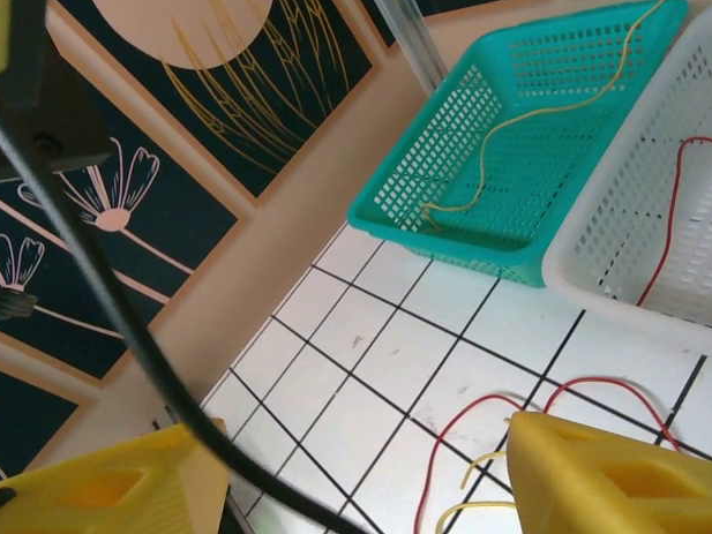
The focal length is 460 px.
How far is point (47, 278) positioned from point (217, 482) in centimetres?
61.2

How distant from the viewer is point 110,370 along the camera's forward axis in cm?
65.0

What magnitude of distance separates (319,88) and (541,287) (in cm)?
47.7

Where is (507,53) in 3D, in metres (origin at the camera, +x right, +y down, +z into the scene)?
(0.208, -0.293, 0.625)

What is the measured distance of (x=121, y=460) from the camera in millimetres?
72

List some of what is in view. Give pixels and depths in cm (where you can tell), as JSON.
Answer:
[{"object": "white basket", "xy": [615, 261], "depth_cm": 40.0}, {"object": "blurred black cable", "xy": [133, 320]}]

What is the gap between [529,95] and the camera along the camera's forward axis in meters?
0.65

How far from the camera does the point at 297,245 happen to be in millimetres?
778

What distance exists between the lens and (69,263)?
58.7cm

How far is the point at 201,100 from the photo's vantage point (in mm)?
633

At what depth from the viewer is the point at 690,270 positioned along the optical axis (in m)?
0.40

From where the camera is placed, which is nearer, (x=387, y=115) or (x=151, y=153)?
(x=151, y=153)

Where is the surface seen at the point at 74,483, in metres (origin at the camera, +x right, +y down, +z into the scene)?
(-0.043, 0.033, 0.068)

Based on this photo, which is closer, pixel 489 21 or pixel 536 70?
pixel 536 70

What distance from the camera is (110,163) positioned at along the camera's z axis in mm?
585

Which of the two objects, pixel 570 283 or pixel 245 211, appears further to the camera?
pixel 245 211

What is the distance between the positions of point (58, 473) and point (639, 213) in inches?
18.23

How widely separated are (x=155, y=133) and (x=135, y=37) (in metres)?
0.12
